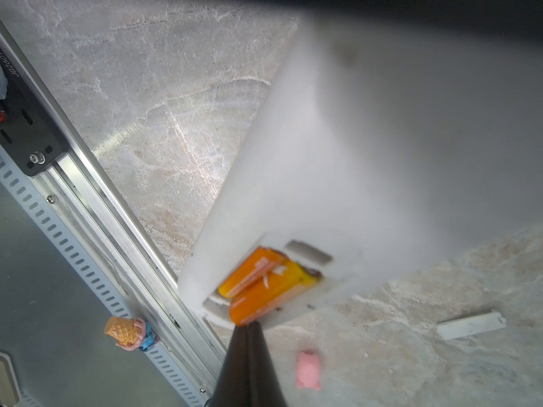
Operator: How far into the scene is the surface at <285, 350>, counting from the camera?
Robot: ~32.7 cm
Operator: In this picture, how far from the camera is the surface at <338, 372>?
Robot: ~33.6 cm
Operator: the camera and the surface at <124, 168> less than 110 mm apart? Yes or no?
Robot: no
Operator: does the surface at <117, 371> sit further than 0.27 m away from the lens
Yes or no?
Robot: yes
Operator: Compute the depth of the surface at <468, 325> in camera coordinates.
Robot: ~28.4 cm
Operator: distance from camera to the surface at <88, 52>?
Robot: ~20.1 cm
